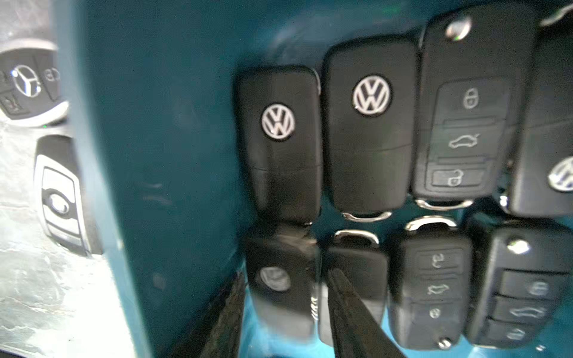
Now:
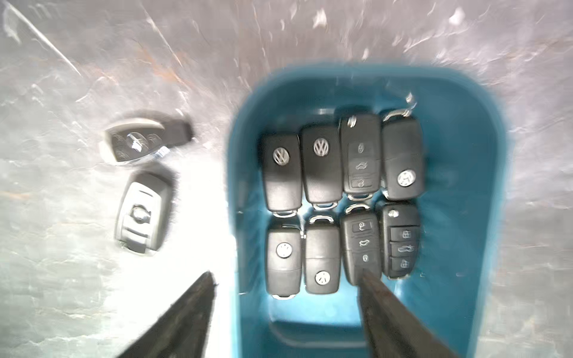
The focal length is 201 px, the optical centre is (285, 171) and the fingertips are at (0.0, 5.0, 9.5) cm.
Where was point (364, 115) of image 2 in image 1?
[496, 10]
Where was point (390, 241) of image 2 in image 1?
[496, 294]
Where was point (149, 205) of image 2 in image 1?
[67, 192]
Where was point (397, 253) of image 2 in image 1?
[508, 316]
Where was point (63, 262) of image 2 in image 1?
[6, 250]
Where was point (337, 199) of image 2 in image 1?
[393, 207]
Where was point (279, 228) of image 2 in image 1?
[267, 238]
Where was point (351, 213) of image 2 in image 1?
[419, 233]
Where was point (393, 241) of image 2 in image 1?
[504, 296]
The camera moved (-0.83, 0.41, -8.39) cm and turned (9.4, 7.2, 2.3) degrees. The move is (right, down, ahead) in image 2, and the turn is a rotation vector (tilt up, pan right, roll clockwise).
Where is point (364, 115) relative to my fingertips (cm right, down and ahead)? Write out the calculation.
Same point in image 1: (496, 10)
Lens distortion: small
Without the rotation = (496, 10) rotated by (-9.4, -7.2, -2.3) degrees = (427, 65)
Parallax in x = 427 - 364 = 63 px
Pixels from centre = 427 - 285 = 142 px
Depth = (focal length × move right - pixels from centre × move ahead) / parallax = (201 × (-0.83) - 142 × (-8.39)) / 63 = (-166.83 - (-1191.38)) / 63 = 1024.55 / 63 = 16.3 cm
Right of the camera ≈ 6.4 cm
Down from the camera ≈ -4.2 cm
From the fingertips = (right, down, depth) - fingertips = (6.4, -4.2, 16.3) - (0.0, 5.0, 9.5) = (6.4, -9.2, 6.8) cm
Between the fingers? no
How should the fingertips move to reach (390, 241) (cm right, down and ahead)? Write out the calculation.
Same point in image 1: (496, 294)
Lens distortion: small
Without the rotation = (496, 294) rotated by (-9.4, -7.2, -2.3) degrees = (473, 317)
Parallax in x = 473 - 390 = 83 px
Pixels from centre = 473 - 285 = 188 px
Depth = (focal length × move right - pixels from centre × move ahead) / parallax = (201 × (-0.83) - 188 × (-8.39)) / 83 = (-166.83 - (-1577.32)) / 83 = 1410.49 / 83 = 17.0 cm
Right of the camera ≈ 8.9 cm
Down from the camera ≈ 5.5 cm
From the fingertips = (right, down, depth) - fingertips = (8.9, 5.5, 17.0) - (0.0, 5.0, 9.5) = (8.9, 0.5, 7.5) cm
Between the fingers? no
